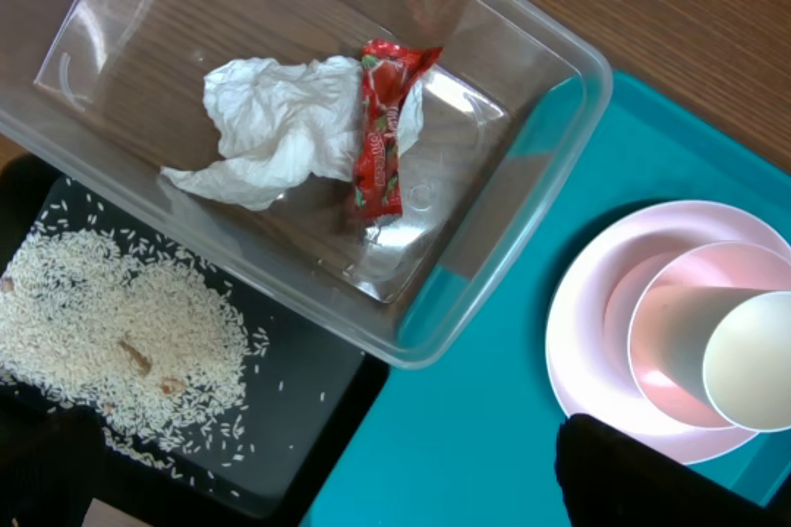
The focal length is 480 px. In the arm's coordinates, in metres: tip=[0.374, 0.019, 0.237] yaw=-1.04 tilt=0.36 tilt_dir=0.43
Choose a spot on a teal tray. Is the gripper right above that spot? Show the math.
Teal tray: at (446, 461)
Spot straight below the gripper: (319, 299)
Error right in the picture ≈ 0.097 m
Error up in the picture ≈ -0.137 m
Picture right, in the arm's axes = (cos(yaw), sin(yaw)) = (cos(-1.04), sin(-1.04)) = (0.506, -0.862)
Picture up, in the arm's axes = (-sin(yaw), cos(yaw)) = (0.862, 0.506)
Move = error right × picture right + error up × picture up = 0.097 × (0.506, -0.862) + (-0.137) × (0.862, 0.506) = (-0.069, -0.153) m
New position = tip + move = (0.374, 0.019) + (-0.069, -0.153) = (0.305, -0.134) m
Distance to move = √((-0.069)² + (-0.153)²) = 0.168 m
Lined up (within 0.02 m)? 0.168 ≥ 0.02, so no
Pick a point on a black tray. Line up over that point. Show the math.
Black tray: at (312, 360)
Spot straight below the gripper: (319, 299)
Error right in the picture ≈ -0.004 m
Error up in the picture ≈ -0.059 m
Picture right, in the arm's axes = (cos(yaw), sin(yaw)) = (cos(-1.04), sin(-1.04)) = (0.506, -0.862)
Picture up, in the arm's axes = (-sin(yaw), cos(yaw)) = (0.862, 0.506)
Move = error right × picture right + error up × picture up = -0.004 × (0.506, -0.862) + (-0.059) × (0.862, 0.506) = (-0.053, -0.026) m
New position = tip + move = (0.374, 0.019) + (-0.053, -0.026) = (0.321, -0.007) m
Distance to move = √((-0.053)² + (-0.026)²) = 0.059 m
Already lined up (within 0.02 m)? 0.059 ≥ 0.02, so no
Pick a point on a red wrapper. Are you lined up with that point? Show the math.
Red wrapper: at (394, 63)
Spot straight below the gripper: (319, 299)
Error right in the picture ≈ 0.047 m
Error up in the picture ≈ 0.141 m
Picture right, in the arm's axes = (cos(yaw), sin(yaw)) = (cos(-1.04), sin(-1.04)) = (0.506, -0.862)
Picture up, in the arm's axes = (-sin(yaw), cos(yaw)) = (0.862, 0.506)
Move = error right × picture right + error up × picture up = 0.047 × (0.506, -0.862) + 0.141 × (0.862, 0.506) = (0.145, 0.031) m
New position = tip + move = (0.374, 0.019) + (0.145, 0.031) = (0.519, 0.050) m
Distance to move = √(0.145² + 0.031²) = 0.148 m
Lined up (within 0.02 m)? 0.148 ≥ 0.02, so no
